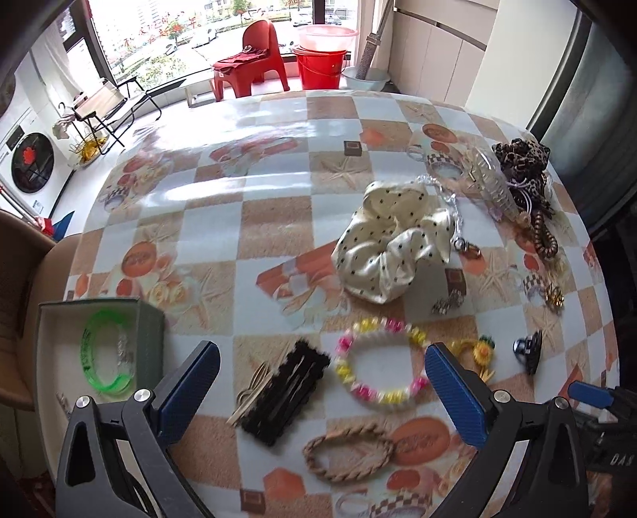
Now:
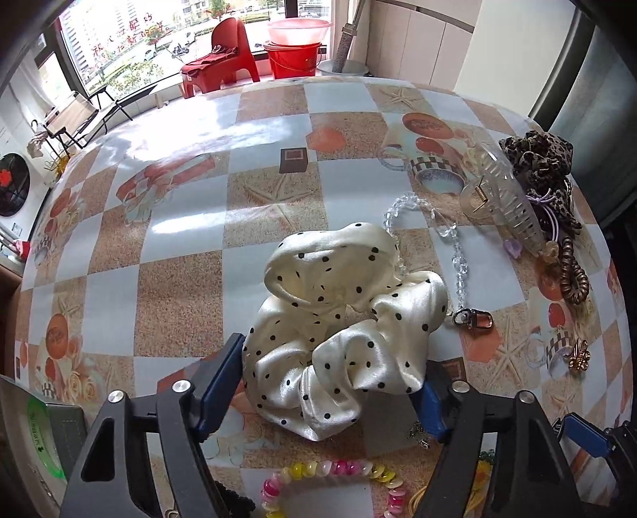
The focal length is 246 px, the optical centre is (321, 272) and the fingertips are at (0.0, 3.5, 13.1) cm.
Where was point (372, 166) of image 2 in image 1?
[402, 157]
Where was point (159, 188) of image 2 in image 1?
[253, 155]
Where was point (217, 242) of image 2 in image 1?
[307, 191]
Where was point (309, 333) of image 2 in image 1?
[378, 237]
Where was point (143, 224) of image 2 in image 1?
[241, 177]
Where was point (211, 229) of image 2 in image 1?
[302, 183]
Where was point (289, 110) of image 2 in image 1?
[345, 115]
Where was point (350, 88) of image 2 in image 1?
[386, 103]
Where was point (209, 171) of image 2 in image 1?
[294, 149]
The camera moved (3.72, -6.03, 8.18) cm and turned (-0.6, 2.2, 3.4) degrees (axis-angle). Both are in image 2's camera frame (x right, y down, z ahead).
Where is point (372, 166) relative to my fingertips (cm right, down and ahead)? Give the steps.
Same point in image 1: (402, 157)
Lens distortion: too large to triangulate
Estimated depth ≈ 16.5 cm
Right of the camera ≈ 3.7 cm
Down from the camera ≈ -7.7 cm
Offset = (right, down, depth) - fingertips = (3.7, -7.7, 16.5) - (0.0, 3.5, 13.1) = (3.7, -11.2, 3.4) cm
Between the fingers? no
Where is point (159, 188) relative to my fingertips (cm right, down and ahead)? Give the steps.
Same point in image 1: (253, 155)
Lens distortion: too large to triangulate
Estimated depth ≈ 15.9 cm
Right of the camera ≈ -13.1 cm
Down from the camera ≈ -6.8 cm
Offset = (right, down, depth) - fingertips = (-13.1, -6.8, 15.9) - (0.0, 3.5, 13.1) = (-13.1, -10.3, 2.8) cm
Between the fingers? no
